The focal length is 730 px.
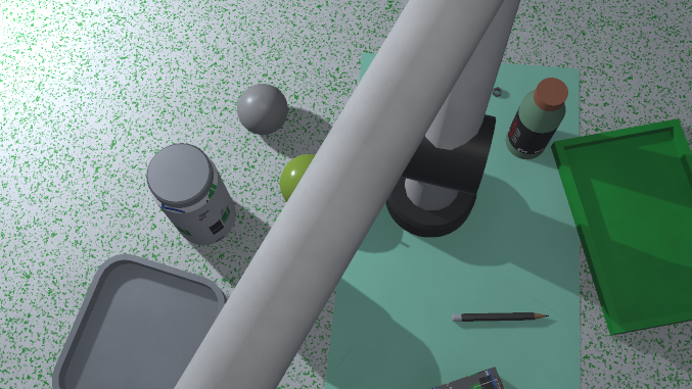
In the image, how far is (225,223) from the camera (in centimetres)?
75.1

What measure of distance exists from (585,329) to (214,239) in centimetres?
39.2

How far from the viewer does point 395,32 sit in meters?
0.477

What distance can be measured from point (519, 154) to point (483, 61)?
26.2cm

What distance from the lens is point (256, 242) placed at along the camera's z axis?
781mm

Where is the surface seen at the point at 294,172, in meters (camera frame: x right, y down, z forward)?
(-0.053, -0.023, 0.748)

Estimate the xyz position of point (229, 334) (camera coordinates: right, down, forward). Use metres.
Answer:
(-0.071, 0.085, 0.437)

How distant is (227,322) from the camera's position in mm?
441

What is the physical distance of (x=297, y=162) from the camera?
754 mm

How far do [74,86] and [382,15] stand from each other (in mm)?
378

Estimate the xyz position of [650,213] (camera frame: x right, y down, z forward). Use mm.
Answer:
(321, 20, 782)

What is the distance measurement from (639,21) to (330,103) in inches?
14.74

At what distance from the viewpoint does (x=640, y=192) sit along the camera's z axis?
0.791 meters

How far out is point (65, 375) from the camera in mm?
733

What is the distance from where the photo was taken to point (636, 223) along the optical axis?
0.779 m

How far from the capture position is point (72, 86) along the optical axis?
2.788 ft
